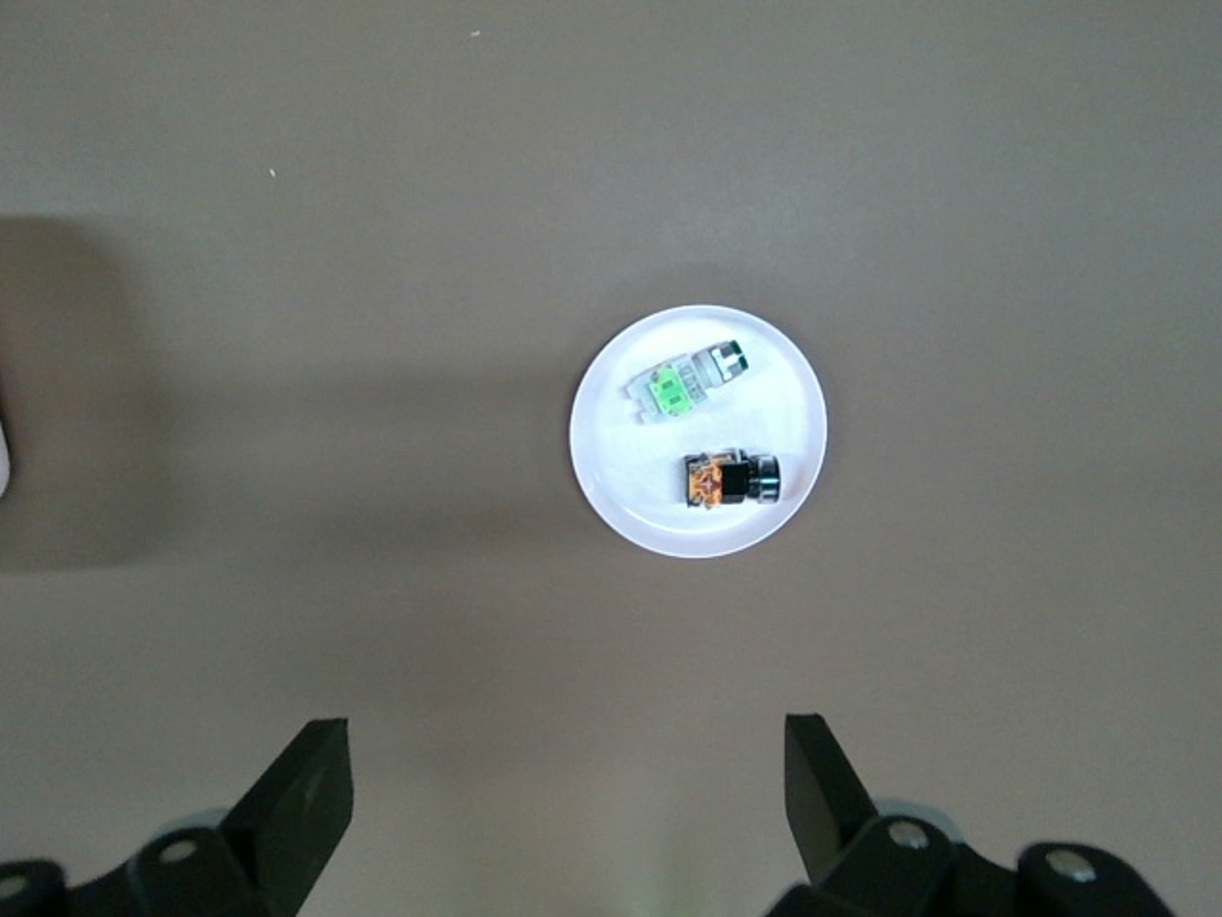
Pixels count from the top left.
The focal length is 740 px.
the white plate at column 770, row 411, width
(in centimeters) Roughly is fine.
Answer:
18 cm
